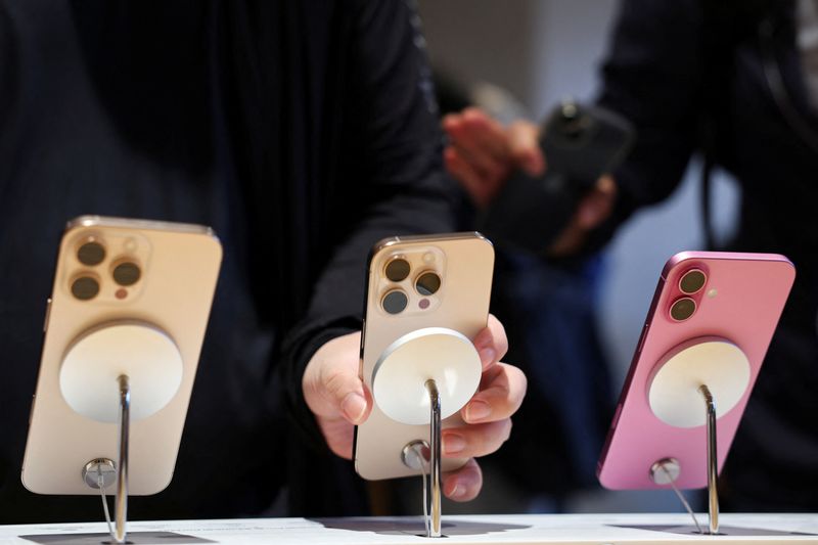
What gripper opening do I need for the gold iphone at [117, 302] in meters?
0.079
The pink iphone at [669, 337] — real length in meters?
0.153
Determine the length of the metal display stand at [419, 387]. Report lengths in meters.
0.111
I'd like to know the width of the pink iphone at [669, 337]. Report lengths in meters.
0.069
